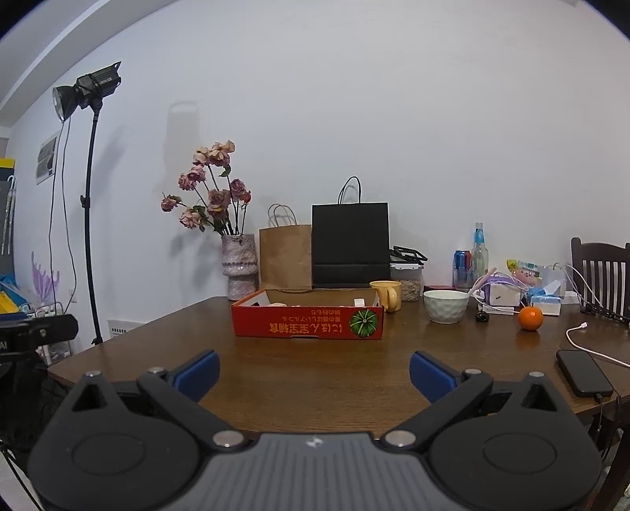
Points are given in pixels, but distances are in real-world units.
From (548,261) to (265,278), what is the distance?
1.143 metres

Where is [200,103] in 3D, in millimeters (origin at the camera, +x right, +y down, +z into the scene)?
(-524, -813, 1072)

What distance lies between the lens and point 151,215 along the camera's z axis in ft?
3.923

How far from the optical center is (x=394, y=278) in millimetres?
947

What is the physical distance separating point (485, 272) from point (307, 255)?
64.4cm

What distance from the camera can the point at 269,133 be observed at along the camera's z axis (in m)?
1.043

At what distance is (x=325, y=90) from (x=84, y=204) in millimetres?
1062

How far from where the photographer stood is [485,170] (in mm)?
916

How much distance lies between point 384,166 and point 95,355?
1058mm

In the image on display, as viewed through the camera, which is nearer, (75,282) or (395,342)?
(395,342)

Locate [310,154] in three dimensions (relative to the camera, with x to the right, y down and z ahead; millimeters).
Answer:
(-23, -484, 1030)

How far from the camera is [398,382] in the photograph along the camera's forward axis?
40.6cm

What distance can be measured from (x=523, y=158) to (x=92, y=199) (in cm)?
213.5

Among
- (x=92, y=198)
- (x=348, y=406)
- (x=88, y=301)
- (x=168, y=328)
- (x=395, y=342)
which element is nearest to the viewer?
(x=348, y=406)

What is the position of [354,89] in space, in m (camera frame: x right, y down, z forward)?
(0.148, -0.759, 0.957)

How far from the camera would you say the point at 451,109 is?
35.45 inches

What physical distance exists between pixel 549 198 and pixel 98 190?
2206 mm

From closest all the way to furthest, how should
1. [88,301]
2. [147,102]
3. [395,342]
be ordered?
[395,342] < [147,102] < [88,301]

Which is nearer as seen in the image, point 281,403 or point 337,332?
point 281,403

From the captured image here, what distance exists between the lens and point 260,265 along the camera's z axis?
1078mm

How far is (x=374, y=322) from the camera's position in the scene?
0.587 metres

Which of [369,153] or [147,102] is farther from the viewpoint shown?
[147,102]

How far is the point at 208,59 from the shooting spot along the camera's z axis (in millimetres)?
1033
